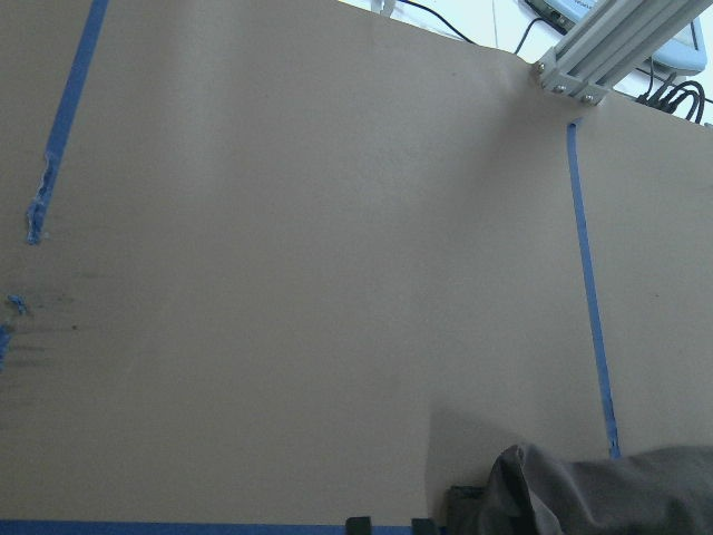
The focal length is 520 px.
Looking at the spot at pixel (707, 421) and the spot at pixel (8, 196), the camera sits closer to the spot at pixel (8, 196).
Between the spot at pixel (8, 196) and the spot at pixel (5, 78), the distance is 0.081 m.
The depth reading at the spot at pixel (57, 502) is 0.253 m.
